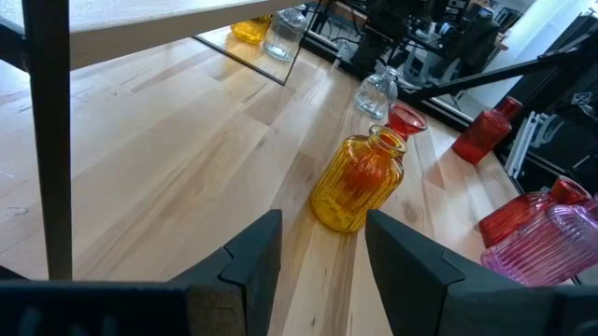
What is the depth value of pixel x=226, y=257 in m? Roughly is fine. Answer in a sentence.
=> The camera sees pixel x=226, y=257 at a depth of 0.07 m.
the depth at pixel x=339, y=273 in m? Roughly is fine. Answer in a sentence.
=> Pixel x=339, y=273 sits 0.25 m from the camera.
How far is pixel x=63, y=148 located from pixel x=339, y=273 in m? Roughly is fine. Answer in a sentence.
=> In the real scene, pixel x=63, y=148 and pixel x=339, y=273 are separated by 0.21 m, point to point.
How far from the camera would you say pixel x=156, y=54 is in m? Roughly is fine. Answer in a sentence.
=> Pixel x=156, y=54 appears at a camera distance of 0.39 m.
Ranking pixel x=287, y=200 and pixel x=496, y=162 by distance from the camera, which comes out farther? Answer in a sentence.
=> Of pixel x=287, y=200 and pixel x=496, y=162, the one farther from the camera is pixel x=496, y=162.
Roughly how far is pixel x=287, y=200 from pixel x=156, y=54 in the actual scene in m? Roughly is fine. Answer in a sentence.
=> The distance separating pixel x=287, y=200 and pixel x=156, y=54 is roughly 0.27 m.
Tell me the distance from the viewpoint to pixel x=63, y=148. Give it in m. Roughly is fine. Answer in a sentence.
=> From the lens, pixel x=63, y=148 is about 0.09 m away.
